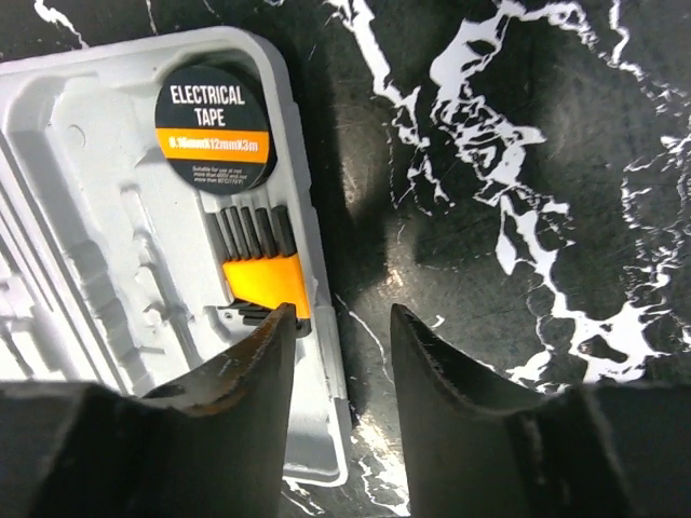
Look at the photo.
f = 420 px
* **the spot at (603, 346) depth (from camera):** 16.1 cm
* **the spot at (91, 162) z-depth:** 18.1 cm
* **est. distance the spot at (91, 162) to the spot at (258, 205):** 8.4 cm
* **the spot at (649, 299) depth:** 14.7 cm
